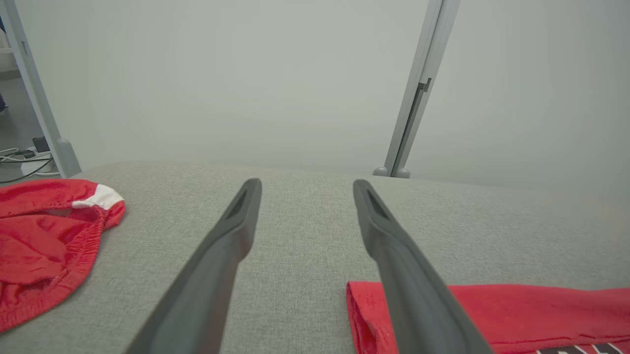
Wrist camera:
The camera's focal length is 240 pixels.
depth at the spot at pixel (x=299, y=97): 62.7 centimeters
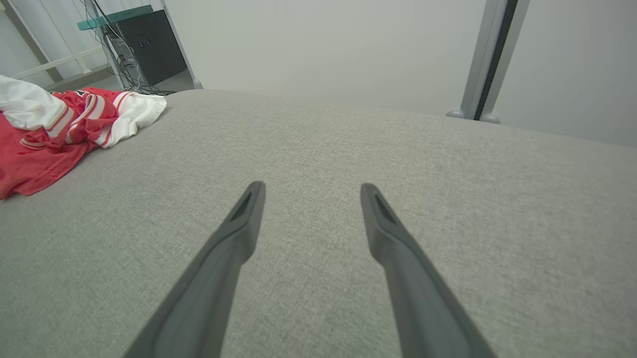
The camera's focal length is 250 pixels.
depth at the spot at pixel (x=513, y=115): 50.0 centimeters
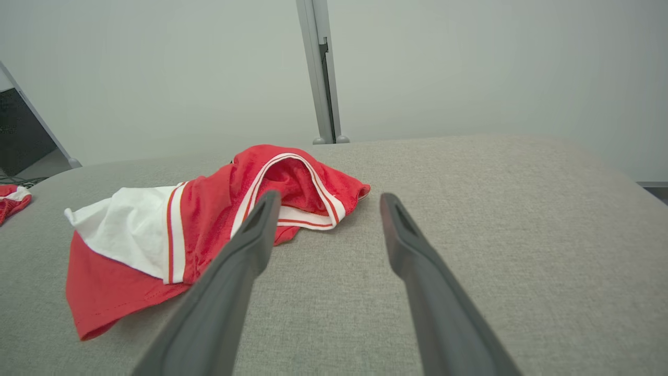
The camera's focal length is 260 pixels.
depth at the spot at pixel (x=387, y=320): 19.1 centimeters
